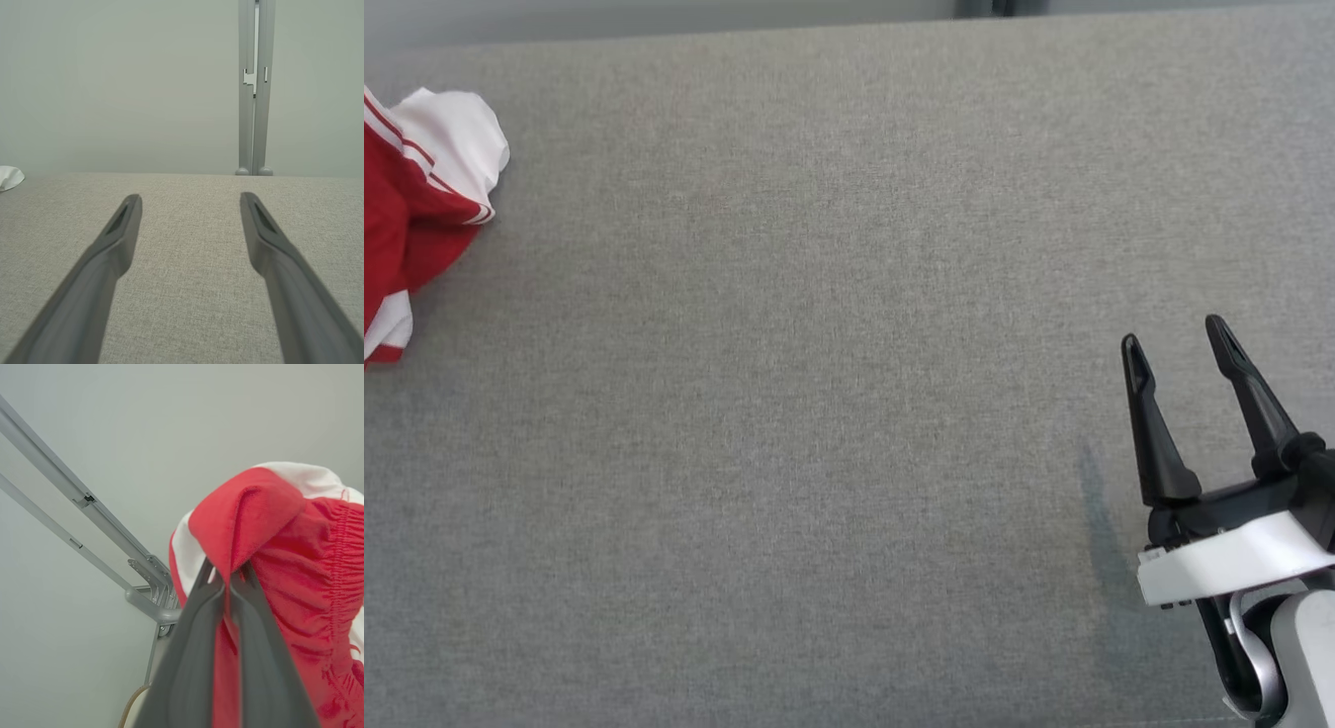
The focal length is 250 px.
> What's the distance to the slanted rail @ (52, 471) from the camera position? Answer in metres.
0.637 meters, roughly.
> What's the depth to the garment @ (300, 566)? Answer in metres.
Close to 0.108 meters.
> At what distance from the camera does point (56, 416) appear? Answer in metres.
Estimated at 0.539 meters.
